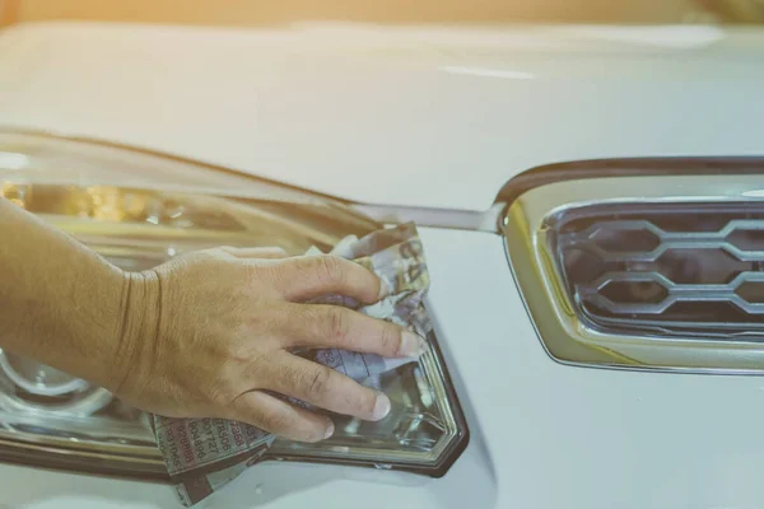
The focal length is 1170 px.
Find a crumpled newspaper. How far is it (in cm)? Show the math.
Location: (247, 443)
Edges: (176, 486), (423, 255)
Span in pixels = √((423 - 176)² + (486 - 255)²) = 338 px
Real span ≈ 20.0 cm
Depth = focal length × real span / span in pixels = 1170 × 20.0 / 338 = 69.2 cm
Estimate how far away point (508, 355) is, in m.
0.676
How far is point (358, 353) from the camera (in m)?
0.689
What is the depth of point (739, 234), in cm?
70.0
